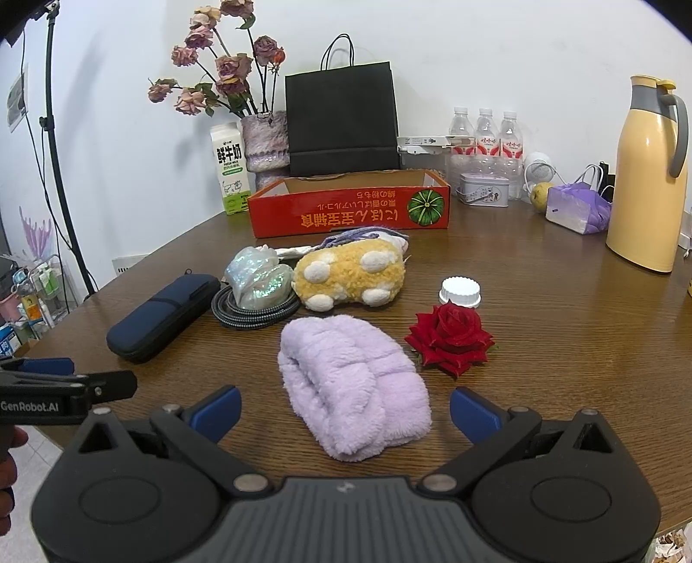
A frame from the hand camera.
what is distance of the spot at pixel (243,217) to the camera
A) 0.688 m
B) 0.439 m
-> A)
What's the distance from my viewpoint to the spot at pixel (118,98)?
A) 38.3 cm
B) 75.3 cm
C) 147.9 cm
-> B)
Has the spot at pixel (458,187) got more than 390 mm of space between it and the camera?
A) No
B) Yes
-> B)
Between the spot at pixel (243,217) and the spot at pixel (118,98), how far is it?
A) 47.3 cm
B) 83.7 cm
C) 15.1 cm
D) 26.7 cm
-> B)
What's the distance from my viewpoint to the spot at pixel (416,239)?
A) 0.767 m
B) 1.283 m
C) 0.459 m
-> C)
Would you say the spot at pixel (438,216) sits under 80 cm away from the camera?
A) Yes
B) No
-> A)
